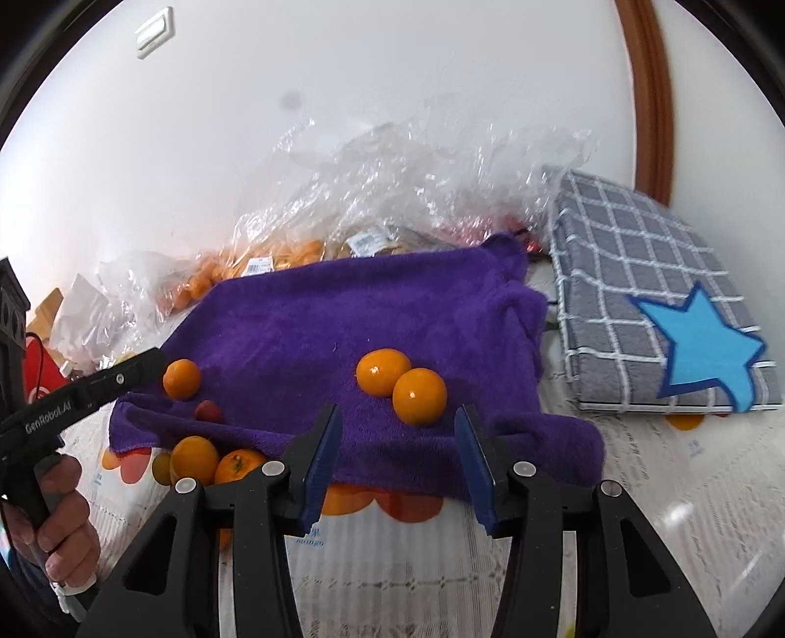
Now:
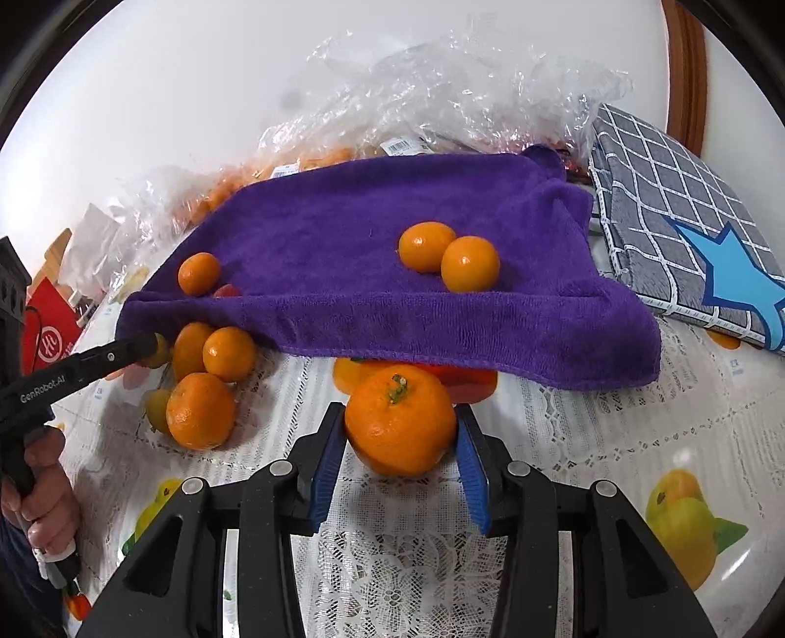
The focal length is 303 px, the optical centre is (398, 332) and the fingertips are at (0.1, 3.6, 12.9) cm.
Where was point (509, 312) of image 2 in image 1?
[449, 454]
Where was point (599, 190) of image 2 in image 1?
[560, 278]
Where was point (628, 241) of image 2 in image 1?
[583, 341]
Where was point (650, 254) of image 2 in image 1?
[606, 351]
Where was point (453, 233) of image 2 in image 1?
[406, 360]
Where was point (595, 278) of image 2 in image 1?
[532, 416]
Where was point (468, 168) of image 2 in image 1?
[429, 267]
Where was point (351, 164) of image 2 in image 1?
[318, 265]
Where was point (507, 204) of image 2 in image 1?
[464, 308]
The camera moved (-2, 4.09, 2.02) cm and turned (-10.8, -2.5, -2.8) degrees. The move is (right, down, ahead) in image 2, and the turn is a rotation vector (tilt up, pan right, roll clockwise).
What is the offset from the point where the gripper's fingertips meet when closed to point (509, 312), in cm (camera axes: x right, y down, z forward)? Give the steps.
Same point in image 1: (449, 454)
Lens distortion: too large to triangulate
Depth by eye ≈ 11.7 cm
Right of the camera ≈ 4.5 cm
Down from the camera ≈ -0.8 cm
From the fingertips = (right, down, depth) - fingertips = (4.5, -0.8, 11.7) - (0.1, 3.6, 12.9) = (4.4, -4.4, -1.2) cm
Between the fingers? no
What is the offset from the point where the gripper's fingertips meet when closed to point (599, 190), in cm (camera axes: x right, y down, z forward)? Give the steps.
Same point in image 1: (560, 278)
Lens distortion: too large to triangulate
Depth by eye ≈ 20.0 cm
Right of the camera ≈ 17.6 cm
Down from the camera ≈ -12.5 cm
From the fingertips = (right, down, depth) - fingertips = (17.6, -12.5, 20.0) - (0.1, 3.6, 12.9) = (17.5, -16.1, 7.1) cm
Between the fingers? no
